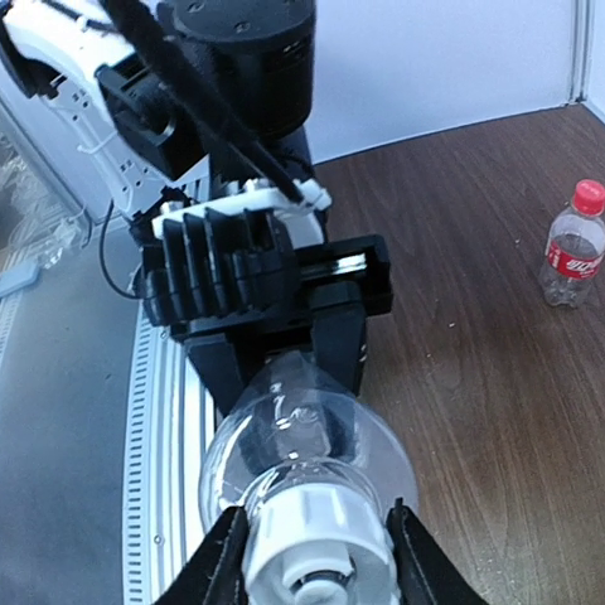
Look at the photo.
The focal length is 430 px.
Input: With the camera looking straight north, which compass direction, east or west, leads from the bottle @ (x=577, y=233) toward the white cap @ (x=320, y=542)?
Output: west
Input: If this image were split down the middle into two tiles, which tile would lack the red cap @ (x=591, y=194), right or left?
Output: left
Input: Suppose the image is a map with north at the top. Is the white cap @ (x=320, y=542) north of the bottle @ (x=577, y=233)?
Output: no
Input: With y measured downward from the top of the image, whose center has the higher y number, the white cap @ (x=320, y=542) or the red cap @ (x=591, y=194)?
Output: the white cap
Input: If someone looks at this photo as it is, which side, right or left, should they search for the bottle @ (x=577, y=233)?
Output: right
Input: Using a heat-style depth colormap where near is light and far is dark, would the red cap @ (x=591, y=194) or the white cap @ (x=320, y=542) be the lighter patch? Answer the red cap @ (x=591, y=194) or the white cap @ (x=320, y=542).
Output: the white cap
